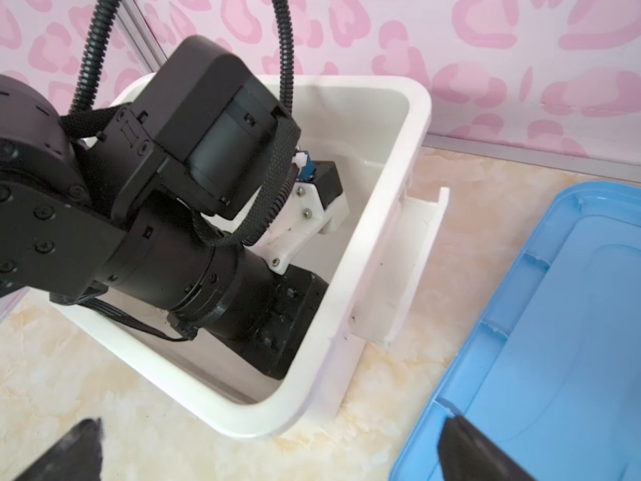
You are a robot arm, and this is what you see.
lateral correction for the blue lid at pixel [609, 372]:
right
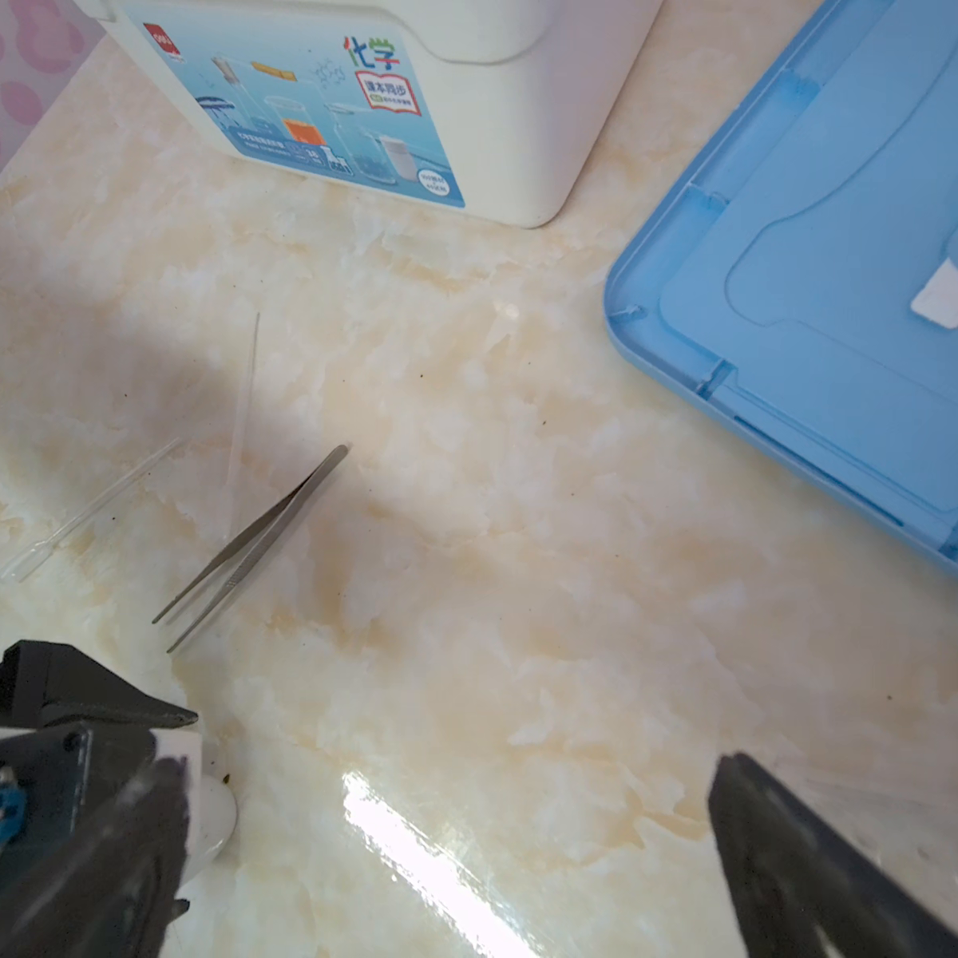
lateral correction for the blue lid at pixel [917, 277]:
right
